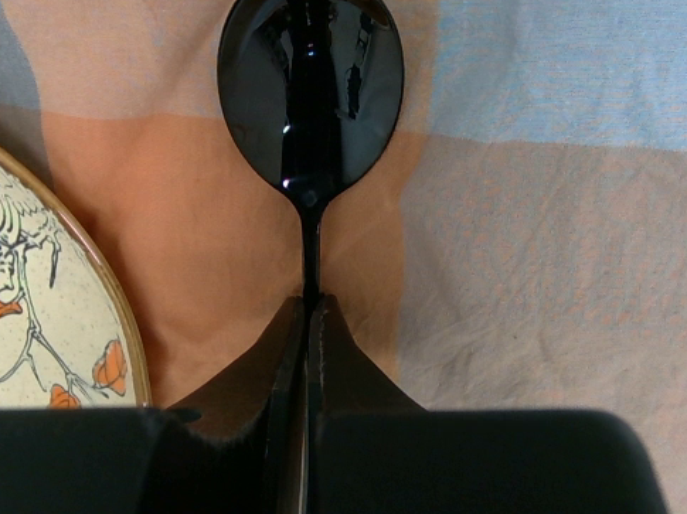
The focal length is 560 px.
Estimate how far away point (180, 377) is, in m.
0.166
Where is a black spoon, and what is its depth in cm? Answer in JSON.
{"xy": [309, 64], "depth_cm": 10.5}
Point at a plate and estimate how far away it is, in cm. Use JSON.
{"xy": [4, 312], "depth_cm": 17.6}
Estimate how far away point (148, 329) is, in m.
0.158
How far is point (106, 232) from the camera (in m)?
0.149
